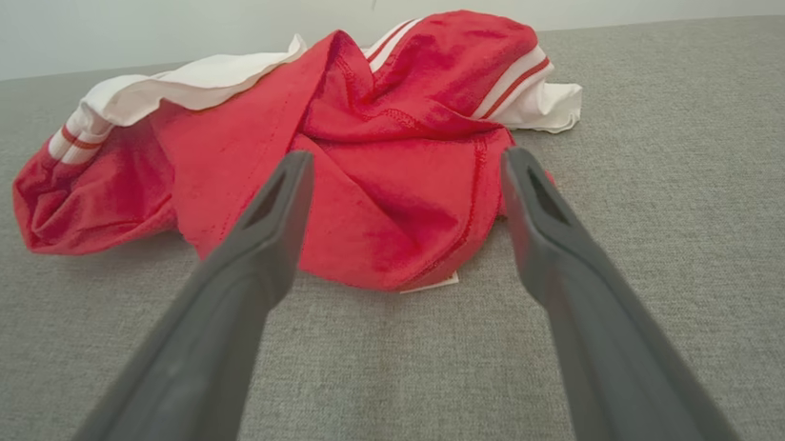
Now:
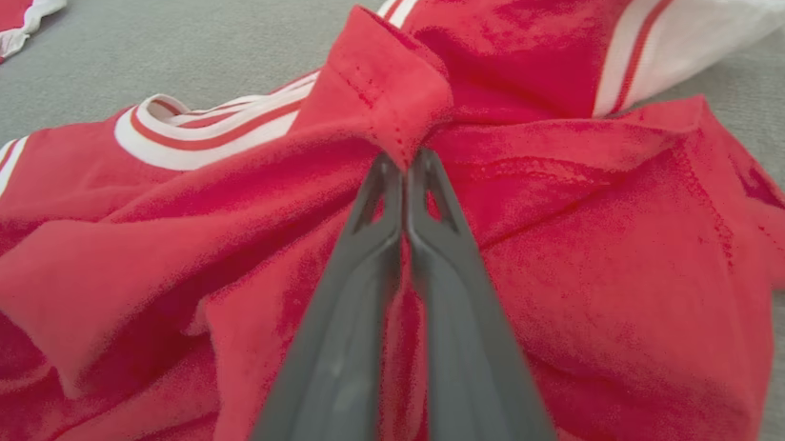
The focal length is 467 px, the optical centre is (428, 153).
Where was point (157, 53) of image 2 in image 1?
[14, 144]
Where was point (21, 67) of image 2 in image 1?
out of view
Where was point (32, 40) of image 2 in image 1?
out of view
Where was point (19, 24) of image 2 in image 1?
out of view
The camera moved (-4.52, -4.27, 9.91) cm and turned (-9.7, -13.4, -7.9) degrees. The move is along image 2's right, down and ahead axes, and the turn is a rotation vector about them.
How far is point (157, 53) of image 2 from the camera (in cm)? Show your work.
Same point in image 1: (14, 144)
Lens distortion: too large to triangulate
Depth ≈ 30.0 cm
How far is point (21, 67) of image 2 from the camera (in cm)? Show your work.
Same point in image 1: out of view, so can't triangulate
Depth ≈ 32.9 cm
